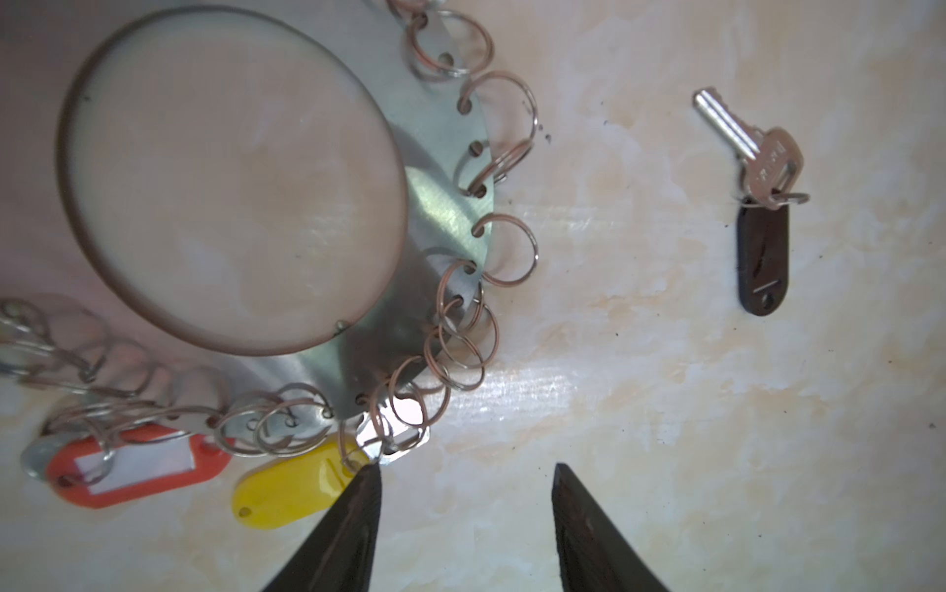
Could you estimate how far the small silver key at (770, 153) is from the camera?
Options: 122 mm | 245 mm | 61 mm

122 mm

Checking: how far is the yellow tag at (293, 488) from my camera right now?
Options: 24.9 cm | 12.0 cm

12.0 cm

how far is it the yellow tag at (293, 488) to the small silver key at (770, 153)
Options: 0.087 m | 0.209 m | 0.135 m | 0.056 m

0.209 m

